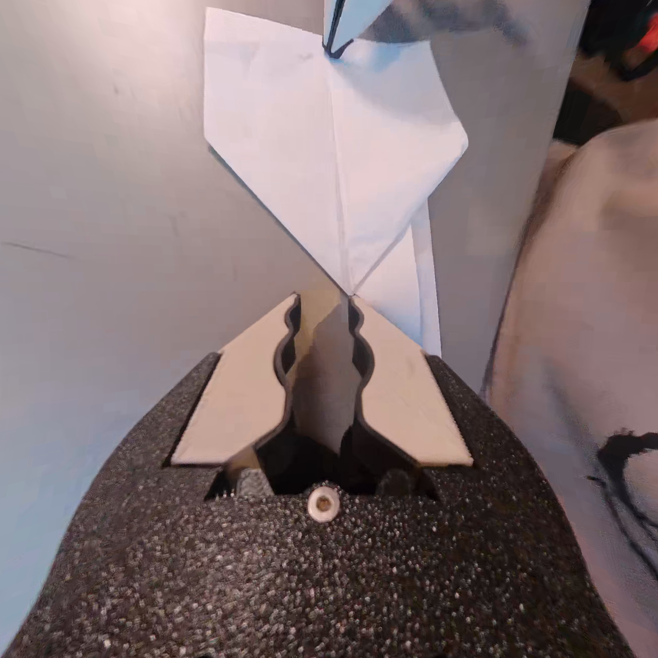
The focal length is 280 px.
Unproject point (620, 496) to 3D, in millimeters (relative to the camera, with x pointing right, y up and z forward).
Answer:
(140, -80, 132)

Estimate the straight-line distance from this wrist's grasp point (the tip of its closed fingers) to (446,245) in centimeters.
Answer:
9.6

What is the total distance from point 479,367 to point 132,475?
0.187m

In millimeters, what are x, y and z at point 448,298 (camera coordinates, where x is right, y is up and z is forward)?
(79, 20, 183)

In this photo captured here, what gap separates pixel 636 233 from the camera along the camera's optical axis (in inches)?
5.84

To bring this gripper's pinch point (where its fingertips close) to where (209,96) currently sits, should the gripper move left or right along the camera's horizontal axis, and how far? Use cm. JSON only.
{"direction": "left", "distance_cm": 6.9}

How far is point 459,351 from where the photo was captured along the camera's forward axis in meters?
0.179

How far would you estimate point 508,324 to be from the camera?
0.605 ft

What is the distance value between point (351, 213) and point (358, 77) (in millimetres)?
98

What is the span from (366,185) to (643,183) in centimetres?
15.9

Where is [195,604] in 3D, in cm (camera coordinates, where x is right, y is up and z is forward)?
(-2.0, -4.0, 4.1)

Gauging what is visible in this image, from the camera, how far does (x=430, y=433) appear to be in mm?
69

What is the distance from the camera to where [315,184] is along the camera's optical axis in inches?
6.62

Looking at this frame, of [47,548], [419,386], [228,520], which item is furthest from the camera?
[47,548]

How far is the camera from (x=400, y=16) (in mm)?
200

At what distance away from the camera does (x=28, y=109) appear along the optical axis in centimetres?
13.4

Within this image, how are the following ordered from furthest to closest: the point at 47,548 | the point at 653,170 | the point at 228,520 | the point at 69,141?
the point at 653,170 > the point at 69,141 > the point at 47,548 > the point at 228,520

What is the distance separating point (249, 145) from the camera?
16.1cm

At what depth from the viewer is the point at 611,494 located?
0.443ft

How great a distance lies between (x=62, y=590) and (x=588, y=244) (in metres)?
0.249

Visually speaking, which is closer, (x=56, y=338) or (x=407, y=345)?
(x=407, y=345)

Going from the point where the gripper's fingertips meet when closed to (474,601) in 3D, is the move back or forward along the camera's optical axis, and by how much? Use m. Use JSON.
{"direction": "back", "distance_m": 0.112}

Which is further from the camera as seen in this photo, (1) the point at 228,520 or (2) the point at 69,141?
(2) the point at 69,141

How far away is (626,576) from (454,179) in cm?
24.6

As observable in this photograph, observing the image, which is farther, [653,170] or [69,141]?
[653,170]

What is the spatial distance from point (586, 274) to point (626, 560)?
5.85 inches

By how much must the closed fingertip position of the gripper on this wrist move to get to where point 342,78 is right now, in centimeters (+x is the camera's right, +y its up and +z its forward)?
(0.9, 15.1, 2.9)
